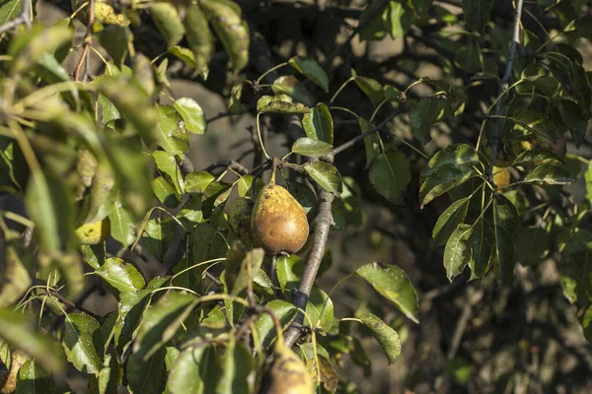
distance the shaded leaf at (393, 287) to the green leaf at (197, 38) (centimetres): 27.1
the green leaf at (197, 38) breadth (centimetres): 3.2
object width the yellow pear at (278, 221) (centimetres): 4.4
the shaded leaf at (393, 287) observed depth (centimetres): 81.5
